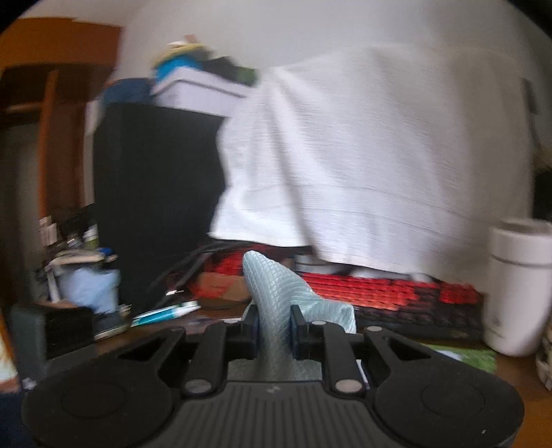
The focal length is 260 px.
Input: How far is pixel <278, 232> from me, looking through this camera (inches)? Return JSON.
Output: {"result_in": 19.9}
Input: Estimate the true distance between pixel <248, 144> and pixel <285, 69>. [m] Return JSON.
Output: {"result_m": 0.182}
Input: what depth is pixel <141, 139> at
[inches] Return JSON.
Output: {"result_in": 15.9}
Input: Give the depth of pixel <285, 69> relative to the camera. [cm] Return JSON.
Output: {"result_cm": 42.7}
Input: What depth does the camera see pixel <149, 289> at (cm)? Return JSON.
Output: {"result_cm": 43.7}
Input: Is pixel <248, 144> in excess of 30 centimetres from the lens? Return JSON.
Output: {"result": true}
